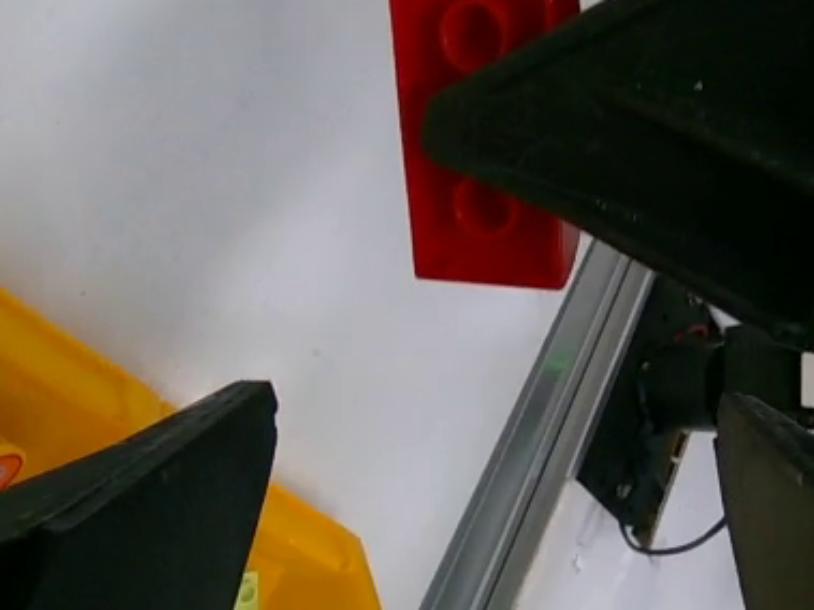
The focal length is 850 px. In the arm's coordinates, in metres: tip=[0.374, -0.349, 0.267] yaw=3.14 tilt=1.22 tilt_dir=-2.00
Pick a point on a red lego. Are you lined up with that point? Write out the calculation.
Red lego: pixel (469, 3)
Where the gripper would land if lowered vertically: (30, 415)
Error right in the image ≈ -0.012 m (measured parallel to the ground, though from here the point appears right of the landing spot)
Error up in the image ≈ 0.070 m
Image right, in the arm's axes = (cos(yaw), sin(yaw)) = (cos(3.14), sin(3.14)) = (-1.000, 0.002)
Image up, in the arm's axes = (-sin(yaw), cos(yaw)) = (-0.002, -1.000)
Move = error right × image right + error up × image up = -0.012 × (-1.000, 0.002) + 0.070 × (-0.002, -1.000) = (0.012, -0.070) m
New position = tip + move = (0.374, -0.349) + (0.012, -0.070) = (0.386, -0.419) m
Distance to move = √(0.012² + (-0.070)²) = 0.071 m
Lined up (within 0.02 m)? 0.071 ≥ 0.02, so no
